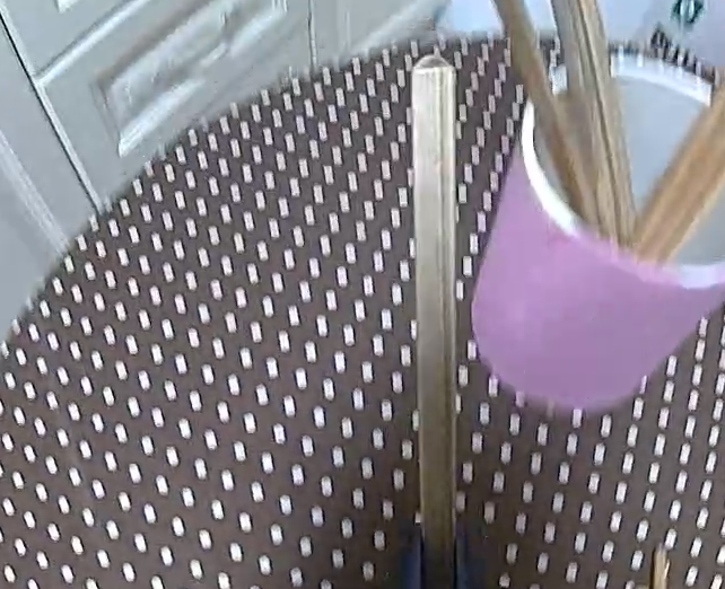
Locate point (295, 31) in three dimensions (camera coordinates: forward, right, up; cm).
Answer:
(90.9, -9.7, 36.3)

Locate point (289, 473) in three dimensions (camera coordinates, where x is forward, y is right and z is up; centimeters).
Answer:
(24.5, -2.7, -6.4)

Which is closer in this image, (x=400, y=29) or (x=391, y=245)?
(x=391, y=245)

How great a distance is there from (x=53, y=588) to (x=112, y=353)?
0.095 meters

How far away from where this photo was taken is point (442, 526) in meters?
0.105

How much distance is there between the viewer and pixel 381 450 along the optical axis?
0.816 ft

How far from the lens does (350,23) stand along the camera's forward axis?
3.341 feet

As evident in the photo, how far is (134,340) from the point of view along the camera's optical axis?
0.889 ft

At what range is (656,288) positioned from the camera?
0.544 ft

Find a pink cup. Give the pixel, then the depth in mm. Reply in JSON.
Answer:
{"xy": [592, 313], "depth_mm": 189}

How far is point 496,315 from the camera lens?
0.776 ft

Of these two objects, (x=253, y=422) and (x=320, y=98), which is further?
(x=320, y=98)

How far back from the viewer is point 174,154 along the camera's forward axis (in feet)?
1.037

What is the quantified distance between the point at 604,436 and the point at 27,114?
0.580 meters

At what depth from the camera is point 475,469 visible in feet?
0.802

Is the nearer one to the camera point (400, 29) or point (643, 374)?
point (643, 374)

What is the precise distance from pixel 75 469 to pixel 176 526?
0.154 ft

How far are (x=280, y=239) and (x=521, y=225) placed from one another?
0.127 metres
